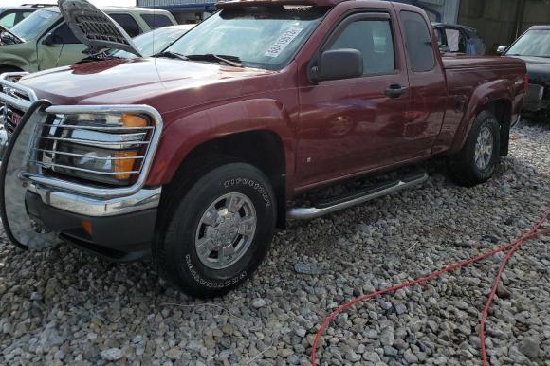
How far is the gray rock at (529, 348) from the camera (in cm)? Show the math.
Edges: (519, 348), (540, 348)
Real size ≈ 11.5 cm
Size in pixels = 540 - 519 = 21 px
Focal length ≈ 490 px
Distance from the camera = focal length × real size / size in pixels = 490 × 11.5 / 21 = 268.3 cm
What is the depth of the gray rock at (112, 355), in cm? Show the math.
Edges: (101, 357), (123, 352)
Real size ≈ 11.4 cm
Size in pixels = √((123 - 101)² + (357 - 352)²) = 23 px
Distance from the camera = focal length × real size / size in pixels = 490 × 11.4 / 23 = 242.9 cm
